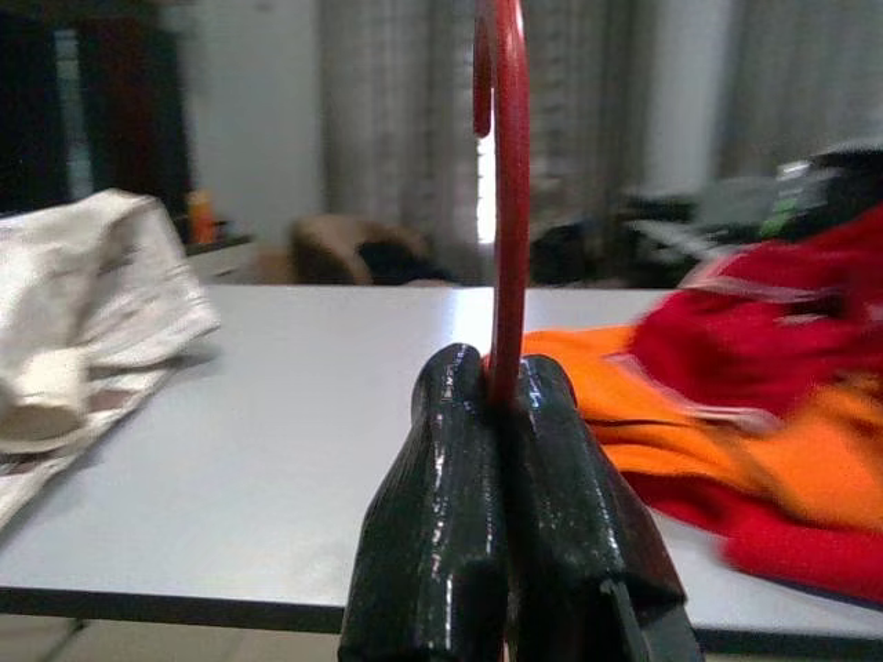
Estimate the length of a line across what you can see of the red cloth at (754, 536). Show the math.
Actual span ≈ 3.2 cm
Edge pixels: (744, 572), (765, 503)
Apparent span = √((765 − 744)² + (572 − 503)²) = 72 px
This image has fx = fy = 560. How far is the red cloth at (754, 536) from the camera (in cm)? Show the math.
Depth = focal length × actual span / apparent span = 560 × 3.2 / 72 = 24.9 cm
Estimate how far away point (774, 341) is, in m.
0.313
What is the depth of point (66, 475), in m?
0.339
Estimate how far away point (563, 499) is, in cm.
6.3
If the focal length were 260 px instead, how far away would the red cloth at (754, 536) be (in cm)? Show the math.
Depth = focal length × actual span / apparent span = 260 × 3.2 / 72 = 11.6 cm
